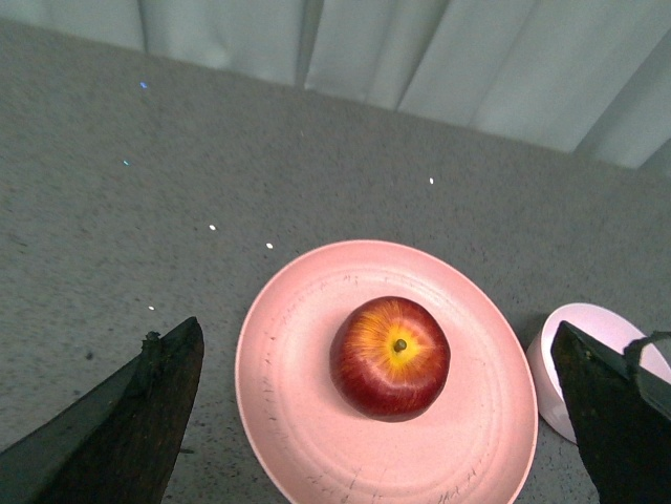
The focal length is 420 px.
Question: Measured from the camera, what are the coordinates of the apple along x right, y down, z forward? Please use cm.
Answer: (3.4, 5.6, 25.7)

